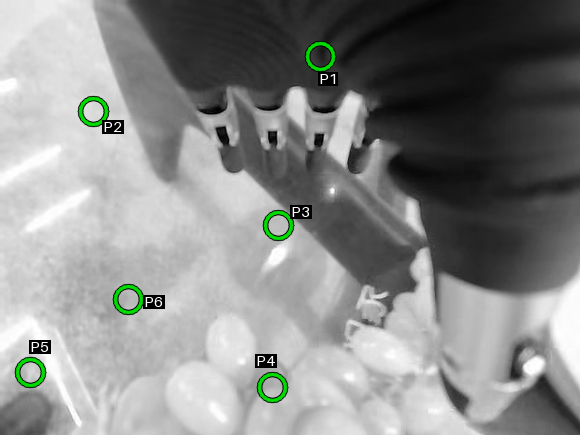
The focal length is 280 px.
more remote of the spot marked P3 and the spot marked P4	the spot marked P3
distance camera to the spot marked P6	0.51 m
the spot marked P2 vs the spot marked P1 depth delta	0.59 m
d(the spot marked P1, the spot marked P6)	0.57 m
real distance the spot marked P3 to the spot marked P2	0.50 m
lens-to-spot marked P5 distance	0.43 m
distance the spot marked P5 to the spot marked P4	0.56 m
